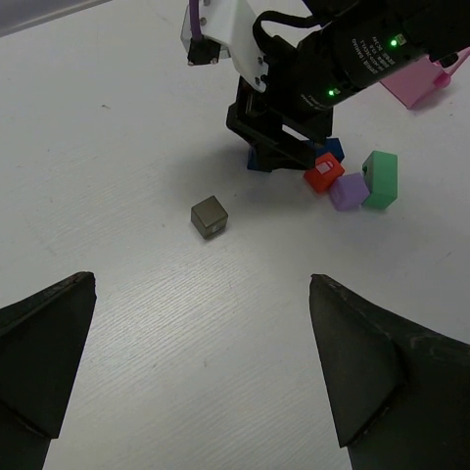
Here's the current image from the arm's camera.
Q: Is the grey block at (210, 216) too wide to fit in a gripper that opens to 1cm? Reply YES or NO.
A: YES
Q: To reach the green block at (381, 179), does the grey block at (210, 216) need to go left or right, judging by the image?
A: Right
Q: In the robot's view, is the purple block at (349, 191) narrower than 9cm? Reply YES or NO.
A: YES
